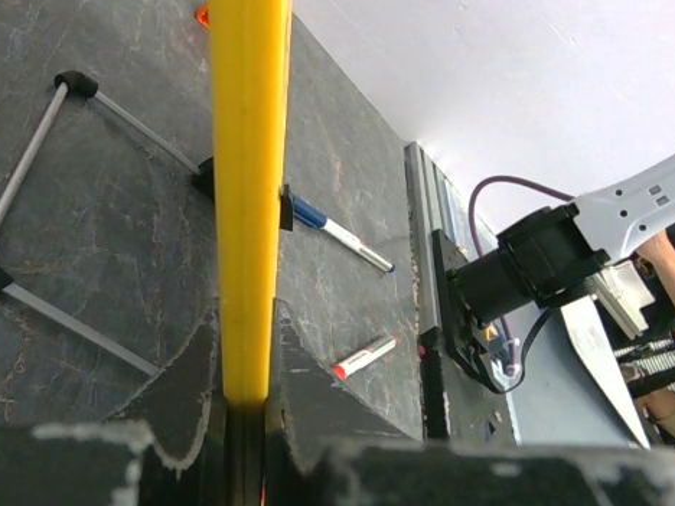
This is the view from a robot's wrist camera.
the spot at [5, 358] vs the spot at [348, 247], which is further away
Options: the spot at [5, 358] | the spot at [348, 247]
the spot at [348, 247]
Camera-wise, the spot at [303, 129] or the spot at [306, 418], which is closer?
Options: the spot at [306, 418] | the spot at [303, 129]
the spot at [306, 418]
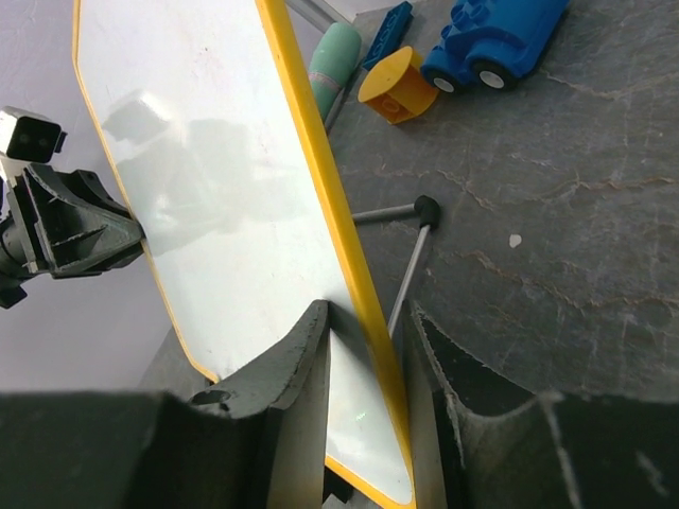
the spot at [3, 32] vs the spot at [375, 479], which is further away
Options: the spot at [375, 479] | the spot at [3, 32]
the spot at [3, 32]
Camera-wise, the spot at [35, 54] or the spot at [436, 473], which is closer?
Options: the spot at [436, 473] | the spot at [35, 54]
the spot at [436, 473]
